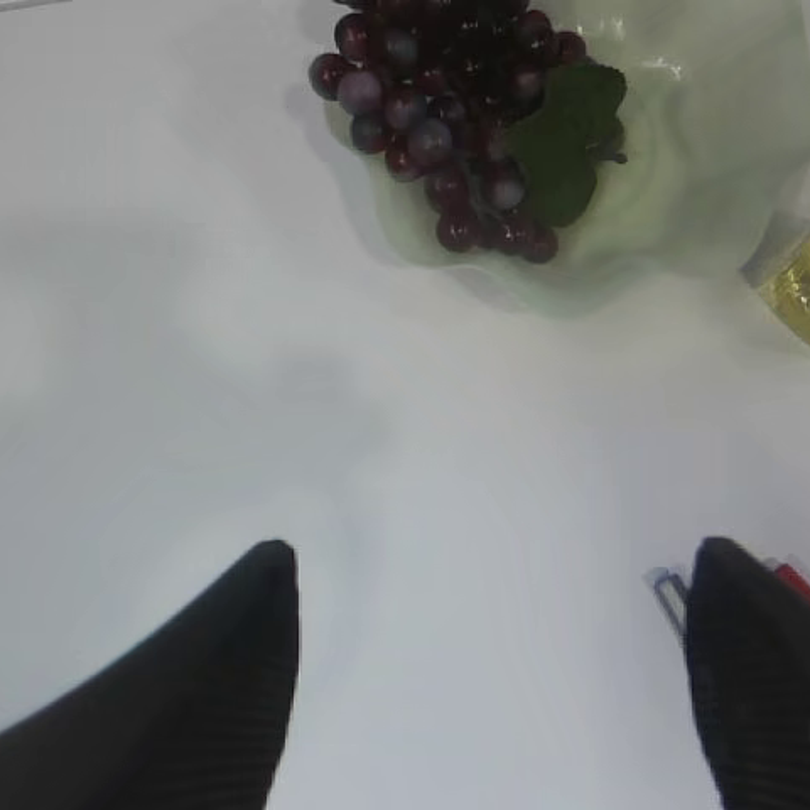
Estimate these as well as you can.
> Up or down from the gripper's aim in the wrist cam: how far to the grapes @ [444, 103]? In centimeters, please. Answer in JSON. Positive means up.
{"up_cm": 5.4}
> How far in front of the tool tip does the grapes @ [444, 103] sit along the approach axis, ignoring sideways offset? In centimeters, please. Answer in JSON.
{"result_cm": 27.6}
> On which side, left or right, of the fingers is the grapes @ [444, 103]? Answer in JSON.
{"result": "left"}
